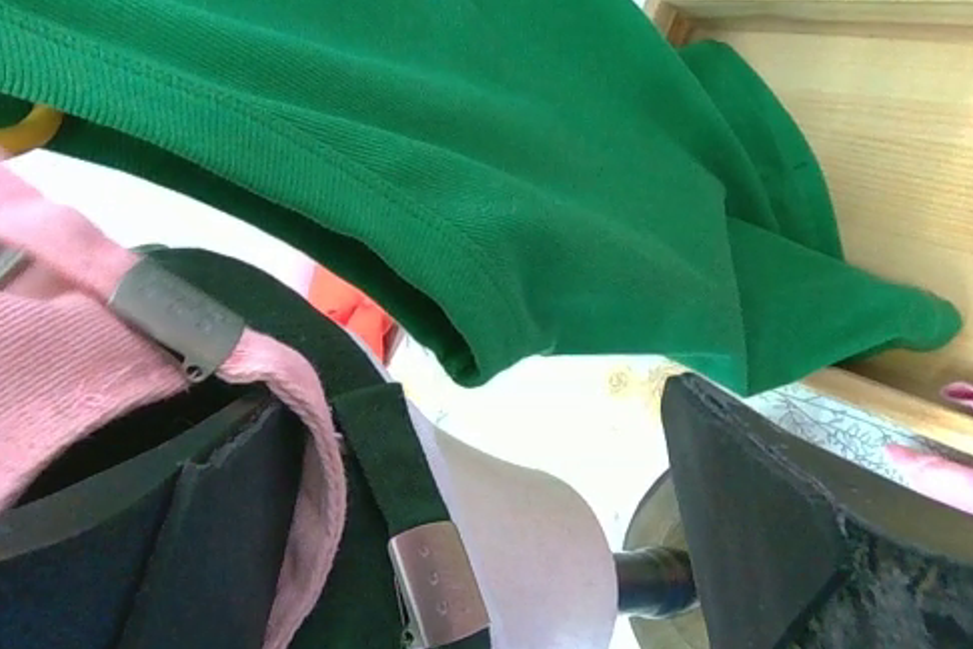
To get the green knitted garment @ (291, 13) out of the picture by the shortest sideways route, do I slide it right or left?
(A) right
(B) left
(B) left

Were the photo reflected across its horizontal midline, where would the green knitted garment @ (291, 13) end up, right or left?
(A) left
(B) right
(A) left

